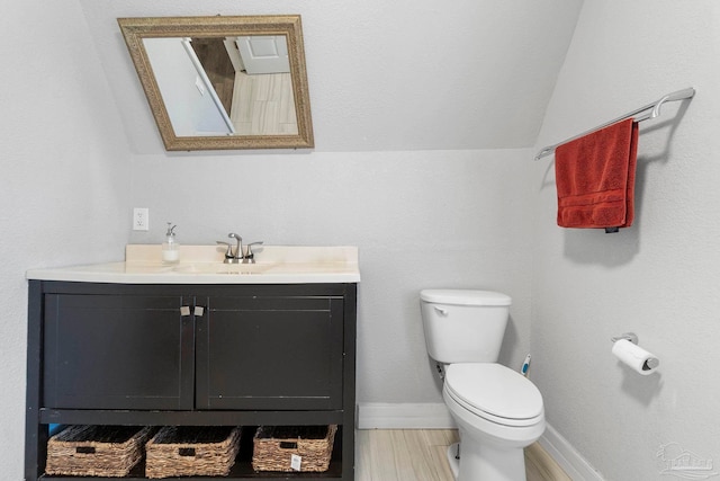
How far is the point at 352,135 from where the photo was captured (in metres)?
1.72

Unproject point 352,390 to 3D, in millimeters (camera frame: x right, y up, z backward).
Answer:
(-26, -539, -1252)

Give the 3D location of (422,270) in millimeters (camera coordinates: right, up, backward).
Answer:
(319, -155, -1777)

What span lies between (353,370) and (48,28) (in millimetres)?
1691

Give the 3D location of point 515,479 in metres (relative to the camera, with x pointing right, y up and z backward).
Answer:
(0.54, -0.83, -1.21)

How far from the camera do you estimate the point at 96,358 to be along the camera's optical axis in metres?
1.24

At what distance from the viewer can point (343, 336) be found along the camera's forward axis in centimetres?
125

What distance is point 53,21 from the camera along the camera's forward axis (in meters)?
1.31

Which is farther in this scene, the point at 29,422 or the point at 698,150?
the point at 29,422

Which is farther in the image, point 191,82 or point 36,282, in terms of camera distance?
point 191,82

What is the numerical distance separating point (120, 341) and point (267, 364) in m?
0.52

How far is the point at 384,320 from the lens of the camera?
1.78 metres

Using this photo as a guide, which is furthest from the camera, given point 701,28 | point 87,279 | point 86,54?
point 86,54

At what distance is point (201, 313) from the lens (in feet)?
4.06

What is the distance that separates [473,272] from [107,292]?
1.57m

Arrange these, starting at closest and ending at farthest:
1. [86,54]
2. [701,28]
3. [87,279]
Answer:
[701,28]
[87,279]
[86,54]

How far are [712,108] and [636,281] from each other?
52 cm

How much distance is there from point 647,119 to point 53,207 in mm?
2096

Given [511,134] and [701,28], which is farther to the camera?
[511,134]

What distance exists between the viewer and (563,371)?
4.90 feet

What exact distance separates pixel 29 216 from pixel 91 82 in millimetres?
659

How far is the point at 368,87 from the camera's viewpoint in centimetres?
159

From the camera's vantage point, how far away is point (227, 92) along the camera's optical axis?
162 cm
